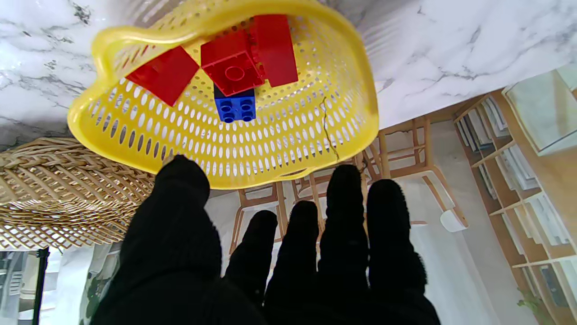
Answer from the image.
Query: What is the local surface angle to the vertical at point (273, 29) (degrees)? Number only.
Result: 62
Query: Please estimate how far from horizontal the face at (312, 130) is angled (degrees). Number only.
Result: 73
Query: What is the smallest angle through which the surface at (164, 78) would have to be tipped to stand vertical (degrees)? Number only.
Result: 44
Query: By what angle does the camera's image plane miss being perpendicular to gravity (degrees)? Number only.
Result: 68
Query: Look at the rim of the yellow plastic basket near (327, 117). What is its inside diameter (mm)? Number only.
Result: 166
